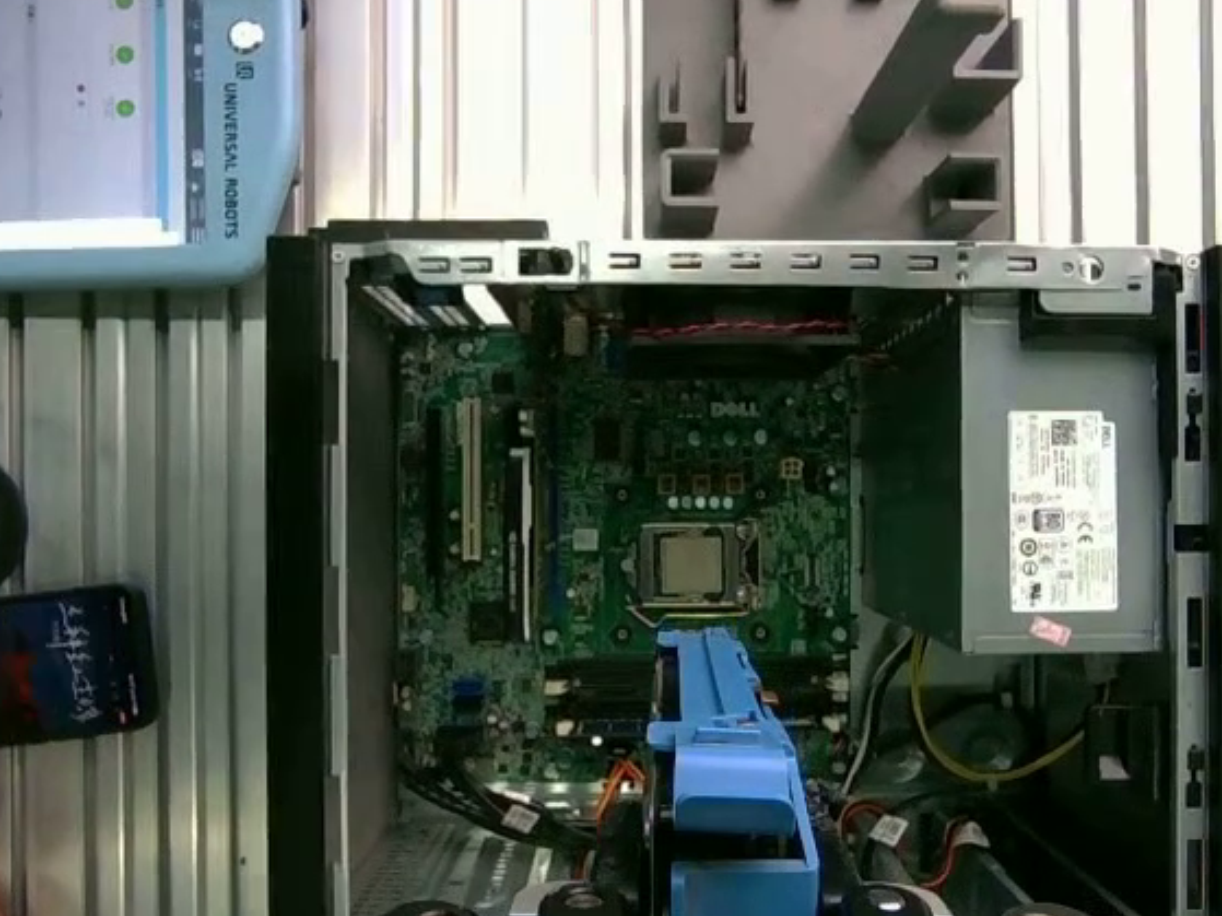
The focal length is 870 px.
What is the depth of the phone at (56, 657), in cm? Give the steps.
Physical size ~ 7.7 cm
Edges: (49, 593), (65, 737)
Size in the image = sqrt((65 - 49)**2 + (737 - 593)**2) = 145 px
Depth = focal length * physical size / size in the image = 870 * 7.7 / 145 = 46.2 cm
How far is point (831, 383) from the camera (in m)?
0.473
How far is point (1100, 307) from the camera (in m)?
0.323
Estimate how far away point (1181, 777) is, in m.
0.325
